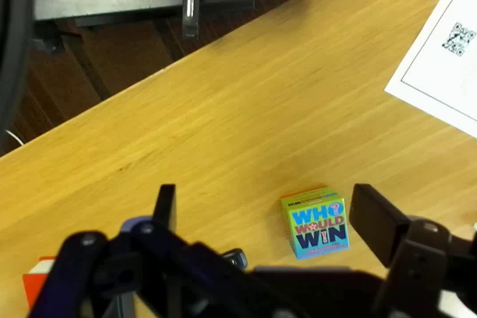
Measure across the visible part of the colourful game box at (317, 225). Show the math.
Actual size ~ 10.4 cm
Edges: (310, 190), (324, 254)
Apparent size = sqrt((324 - 310)**2 + (254 - 190)**2) = 66 px
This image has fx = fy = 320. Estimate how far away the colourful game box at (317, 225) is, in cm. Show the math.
Distance = focal length * actual size / apparent size = 320 * 10.4 / 66 = 50.4 cm
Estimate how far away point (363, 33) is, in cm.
46.9
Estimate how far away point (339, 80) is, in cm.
48.9
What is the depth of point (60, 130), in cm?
49.8
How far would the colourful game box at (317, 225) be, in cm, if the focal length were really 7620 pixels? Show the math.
Distance = focal length * actual size / apparent size = 7620 * 10.4 / 66 = 1200.7 cm
